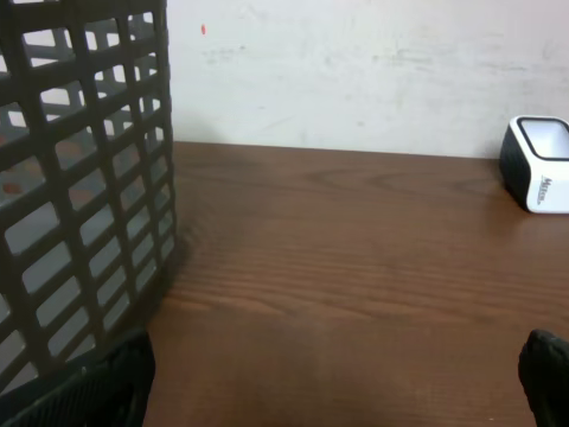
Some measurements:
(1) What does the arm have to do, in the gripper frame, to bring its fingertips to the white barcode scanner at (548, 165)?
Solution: right: 243 millimetres, then down: 70 millimetres, then forward: 347 millimetres
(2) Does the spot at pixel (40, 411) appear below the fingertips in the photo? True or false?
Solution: true
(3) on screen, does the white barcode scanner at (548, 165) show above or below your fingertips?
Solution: above
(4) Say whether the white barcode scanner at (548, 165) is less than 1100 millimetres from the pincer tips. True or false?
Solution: true
